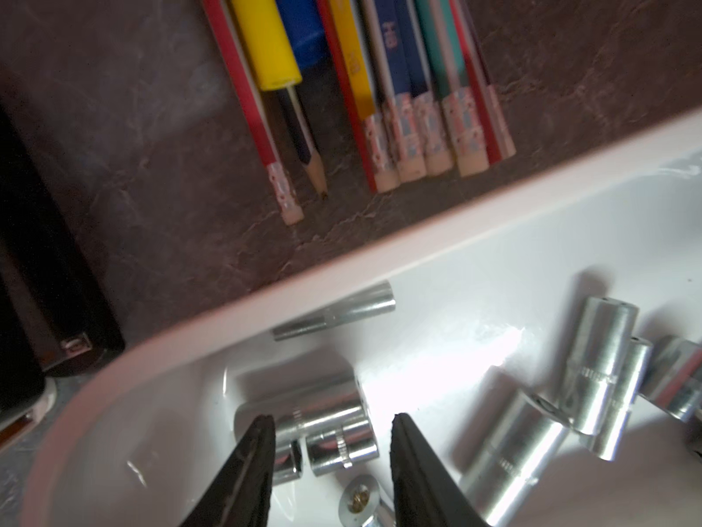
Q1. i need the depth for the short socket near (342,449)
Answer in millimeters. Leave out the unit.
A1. 109

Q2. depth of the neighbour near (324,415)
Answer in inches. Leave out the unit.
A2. 4.2

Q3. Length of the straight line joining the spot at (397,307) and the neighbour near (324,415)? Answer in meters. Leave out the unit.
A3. 0.046

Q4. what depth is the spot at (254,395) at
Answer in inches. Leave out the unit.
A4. 4.6

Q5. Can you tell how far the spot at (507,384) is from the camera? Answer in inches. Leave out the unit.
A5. 5.0

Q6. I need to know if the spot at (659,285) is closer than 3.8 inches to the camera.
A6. nope

